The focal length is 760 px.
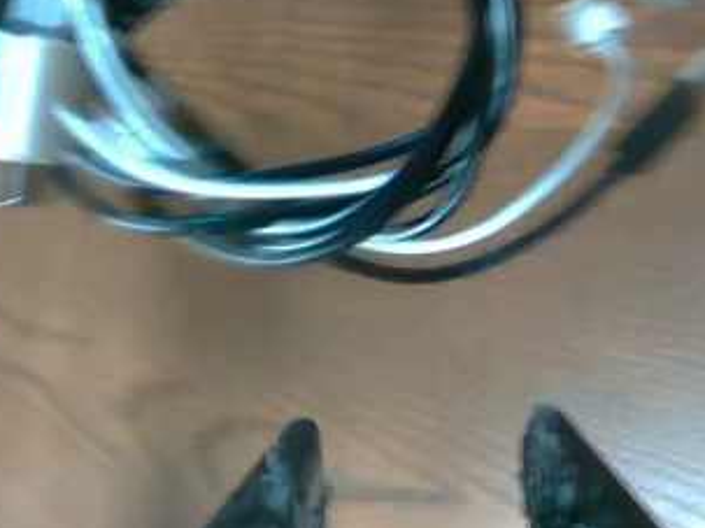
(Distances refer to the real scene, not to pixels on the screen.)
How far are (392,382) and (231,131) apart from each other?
0.218 m

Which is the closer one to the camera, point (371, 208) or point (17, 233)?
point (371, 208)

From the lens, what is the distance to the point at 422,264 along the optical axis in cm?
39.1

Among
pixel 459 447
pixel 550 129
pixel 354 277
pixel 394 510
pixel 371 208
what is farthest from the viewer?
pixel 354 277

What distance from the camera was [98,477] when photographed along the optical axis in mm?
601

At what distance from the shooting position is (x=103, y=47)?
15.5 cm

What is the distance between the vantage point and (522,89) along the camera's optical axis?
0.354m

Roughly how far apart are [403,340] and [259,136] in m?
0.180

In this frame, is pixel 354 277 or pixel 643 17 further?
pixel 354 277

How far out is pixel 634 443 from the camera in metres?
0.305

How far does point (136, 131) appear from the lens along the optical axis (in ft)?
0.525

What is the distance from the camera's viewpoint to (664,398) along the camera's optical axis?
298 millimetres

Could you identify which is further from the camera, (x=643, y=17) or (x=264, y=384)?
(x=264, y=384)

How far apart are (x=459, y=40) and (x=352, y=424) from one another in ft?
0.698

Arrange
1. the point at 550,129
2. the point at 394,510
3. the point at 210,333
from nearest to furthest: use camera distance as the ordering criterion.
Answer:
the point at 550,129 → the point at 394,510 → the point at 210,333

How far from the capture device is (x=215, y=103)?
0.533 metres

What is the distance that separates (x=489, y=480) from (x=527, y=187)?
13.7cm

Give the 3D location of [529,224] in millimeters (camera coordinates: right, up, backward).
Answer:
(83, 19, -347)

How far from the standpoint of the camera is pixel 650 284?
30.5 centimetres

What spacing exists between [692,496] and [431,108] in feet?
0.724

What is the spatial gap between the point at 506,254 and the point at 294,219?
0.684ft

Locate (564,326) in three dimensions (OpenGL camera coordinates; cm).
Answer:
(9.4, -2.8, -33.1)

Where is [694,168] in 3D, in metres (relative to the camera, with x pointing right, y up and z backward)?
(0.138, 0.038, -0.294)
